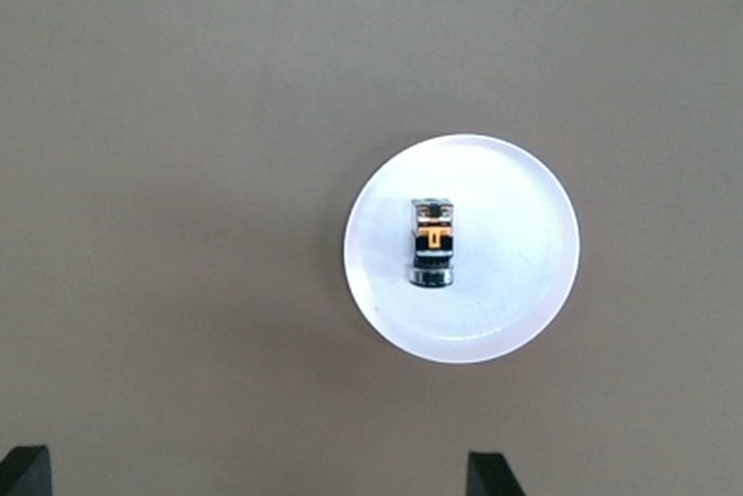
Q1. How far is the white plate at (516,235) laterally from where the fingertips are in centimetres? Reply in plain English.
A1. The off-center distance of the white plate from the gripper centerline is 17.9 cm to the right.

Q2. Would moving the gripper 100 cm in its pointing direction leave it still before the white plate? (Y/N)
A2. N.

